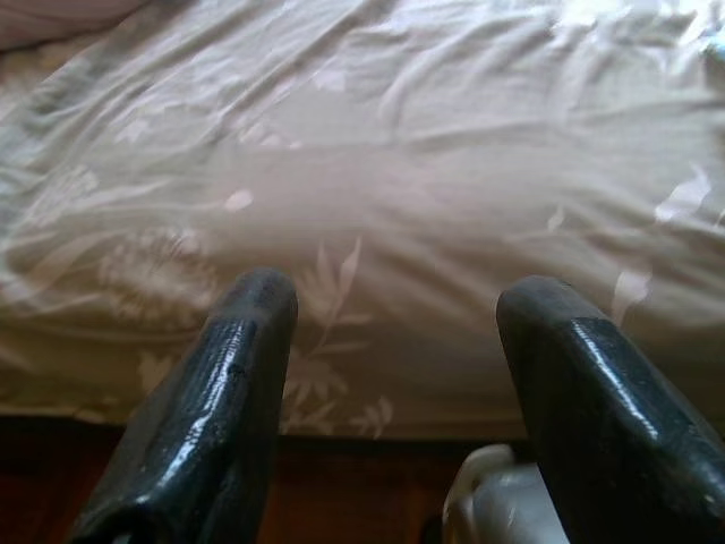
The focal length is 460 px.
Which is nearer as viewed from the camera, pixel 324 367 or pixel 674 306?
pixel 674 306

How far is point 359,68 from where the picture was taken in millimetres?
419

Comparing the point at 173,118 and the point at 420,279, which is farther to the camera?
the point at 173,118

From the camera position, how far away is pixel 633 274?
29.1 cm

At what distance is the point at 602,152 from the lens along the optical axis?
335 mm

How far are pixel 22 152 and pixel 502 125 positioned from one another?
396 mm

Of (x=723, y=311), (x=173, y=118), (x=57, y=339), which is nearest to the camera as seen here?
(x=723, y=311)

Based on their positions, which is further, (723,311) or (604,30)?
(604,30)

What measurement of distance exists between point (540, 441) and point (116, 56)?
0.523 meters

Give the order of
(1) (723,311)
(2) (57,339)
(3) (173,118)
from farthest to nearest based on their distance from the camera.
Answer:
(3) (173,118)
(2) (57,339)
(1) (723,311)

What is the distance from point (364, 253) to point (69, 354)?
248mm

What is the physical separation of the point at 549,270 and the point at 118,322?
1.012 feet

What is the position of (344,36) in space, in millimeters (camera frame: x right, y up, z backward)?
(-17, 230, -449)

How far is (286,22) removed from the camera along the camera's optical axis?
0.473m

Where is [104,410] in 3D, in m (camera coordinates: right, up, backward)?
(-0.236, -0.128, -0.420)

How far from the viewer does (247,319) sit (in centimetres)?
7.2

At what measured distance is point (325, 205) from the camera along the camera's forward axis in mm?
333

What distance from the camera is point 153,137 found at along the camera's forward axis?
0.387 metres

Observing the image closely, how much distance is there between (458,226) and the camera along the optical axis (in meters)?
0.315

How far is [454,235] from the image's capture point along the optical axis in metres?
0.313

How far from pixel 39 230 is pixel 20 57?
24.0cm

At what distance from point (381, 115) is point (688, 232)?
23.8 centimetres

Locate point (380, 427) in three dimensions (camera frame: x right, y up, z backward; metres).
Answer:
(0.016, -0.142, -0.416)
